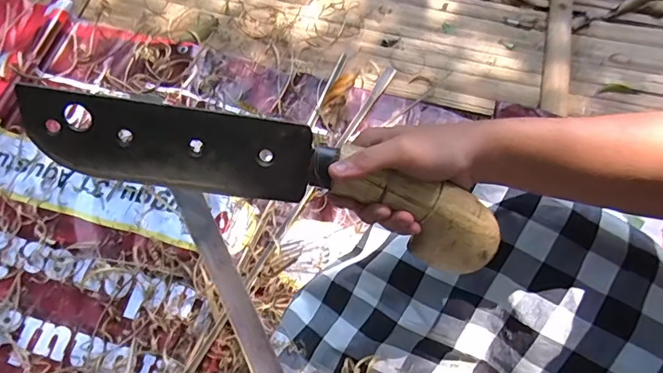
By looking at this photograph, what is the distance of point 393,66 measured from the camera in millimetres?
784

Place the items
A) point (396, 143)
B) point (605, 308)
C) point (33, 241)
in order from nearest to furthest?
point (396, 143)
point (605, 308)
point (33, 241)

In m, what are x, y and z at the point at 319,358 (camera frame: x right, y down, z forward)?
(-0.013, 0.182, 0.488)

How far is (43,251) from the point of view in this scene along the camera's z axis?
64.0 centimetres

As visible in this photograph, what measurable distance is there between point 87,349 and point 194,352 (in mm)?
146

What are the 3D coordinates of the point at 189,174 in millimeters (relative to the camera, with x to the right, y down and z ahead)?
(-111, -10, 359)

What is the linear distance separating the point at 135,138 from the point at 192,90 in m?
0.43

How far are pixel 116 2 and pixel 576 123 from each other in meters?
0.83

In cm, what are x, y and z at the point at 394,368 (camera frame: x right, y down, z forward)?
(6.4, 18.5, 47.3)

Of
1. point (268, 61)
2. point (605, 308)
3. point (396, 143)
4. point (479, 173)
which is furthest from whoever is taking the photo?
point (268, 61)

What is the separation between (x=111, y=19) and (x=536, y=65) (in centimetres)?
74.5

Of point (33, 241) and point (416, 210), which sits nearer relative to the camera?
point (416, 210)

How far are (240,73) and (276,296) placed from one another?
1.267 feet

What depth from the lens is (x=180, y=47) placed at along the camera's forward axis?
0.80m

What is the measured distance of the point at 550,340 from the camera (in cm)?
42.2

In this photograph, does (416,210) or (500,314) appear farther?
(500,314)

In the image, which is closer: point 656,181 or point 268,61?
point 656,181

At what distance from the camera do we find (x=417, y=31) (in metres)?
0.82

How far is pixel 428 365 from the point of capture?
0.47 metres

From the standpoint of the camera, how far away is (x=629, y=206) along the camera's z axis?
0.37m

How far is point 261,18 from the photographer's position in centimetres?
83.3

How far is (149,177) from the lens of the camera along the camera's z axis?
0.36 meters

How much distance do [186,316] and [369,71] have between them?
47.6cm
